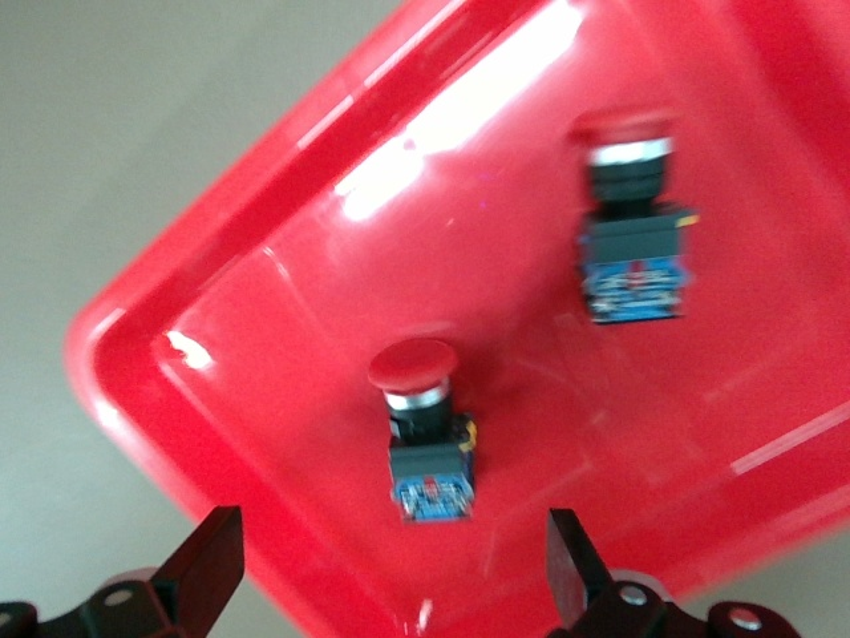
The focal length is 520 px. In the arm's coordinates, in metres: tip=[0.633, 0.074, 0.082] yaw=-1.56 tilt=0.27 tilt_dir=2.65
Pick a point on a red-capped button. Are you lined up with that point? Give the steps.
Red-capped button: at (412, 366)
Spot straight below the gripper: (420, 434)
Gap right in the picture ≈ -0.004 m
Gap up in the picture ≈ 0.027 m
Picture right, in the arm's axes = (cos(yaw), sin(yaw)) = (cos(-1.56), sin(-1.56)) = (0.011, -1.000)
Picture up, in the arm's axes = (-sin(yaw), cos(yaw)) = (1.000, 0.011)
Move = gap right * picture right + gap up * picture up = -0.004 * (0.011, -1.000) + 0.027 * (1.000, 0.011) = (0.027, 0.004) m
New position = tip + move = (0.633, 0.074) + (0.027, 0.004) = (0.660, 0.078) m
Length of the move = sqrt(0.027^2 + 0.004^2) = 0.027 m
Lined up (within 0.02 m)? 0.027 >= 0.02, so no
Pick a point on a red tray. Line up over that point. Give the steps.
Red tray: at (412, 205)
Spot straight below the gripper: (420, 434)
Gap right in the picture ≈ -0.006 m
Gap up in the picture ≈ 0.089 m
Picture right, in the arm's axes = (cos(yaw), sin(yaw)) = (cos(-1.56), sin(-1.56)) = (0.011, -1.000)
Picture up, in the arm's axes = (-sin(yaw), cos(yaw)) = (1.000, 0.011)
Move = gap right * picture right + gap up * picture up = -0.006 * (0.011, -1.000) + 0.089 * (1.000, 0.011) = (0.089, 0.007) m
New position = tip + move = (0.633, 0.074) + (0.089, 0.007) = (0.722, 0.081) m
Length of the move = sqrt(0.089^2 + 0.007^2) = 0.089 m
Lined up before the move (within 0.02 m)? 0.089 >= 0.02, so no
